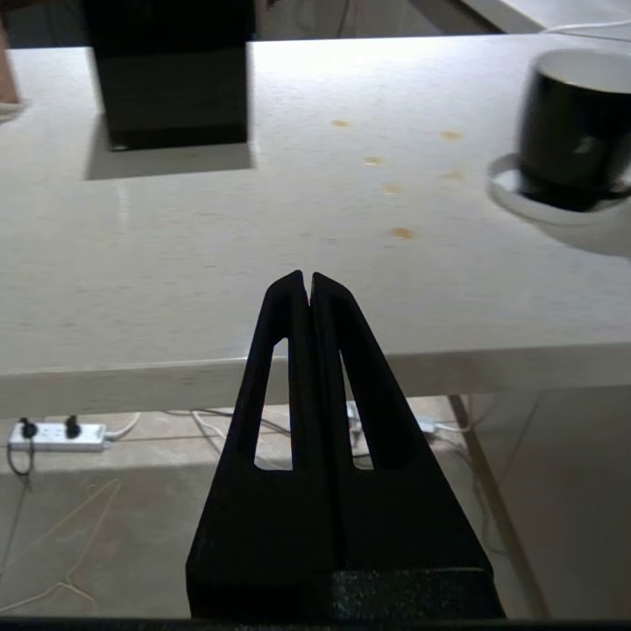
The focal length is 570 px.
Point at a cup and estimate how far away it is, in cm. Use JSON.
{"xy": [598, 93], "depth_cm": 36.0}
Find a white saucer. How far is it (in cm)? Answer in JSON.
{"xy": [505, 176], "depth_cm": 45.5}
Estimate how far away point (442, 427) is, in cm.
133.5
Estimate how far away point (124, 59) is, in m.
0.470
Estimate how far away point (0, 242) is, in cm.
41.9
